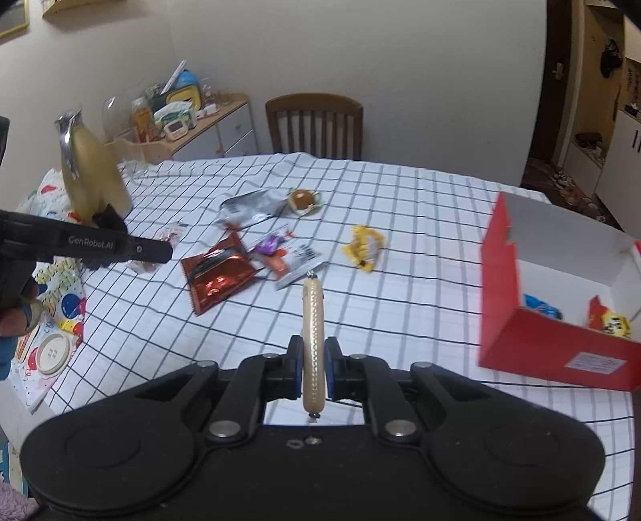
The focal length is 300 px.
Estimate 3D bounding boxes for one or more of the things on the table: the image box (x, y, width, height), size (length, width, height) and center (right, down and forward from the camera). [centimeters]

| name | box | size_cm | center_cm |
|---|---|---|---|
| brown packaged snack | [181, 231, 76, 84] | [9.3, 7.2, 4.5] | [-13.9, 1.6, 38.4] |
| yellow candy wrapper | [342, 225, 43, 47] | [5.7, 4.6, 4.3] | [6.0, -1.8, 40.3] |

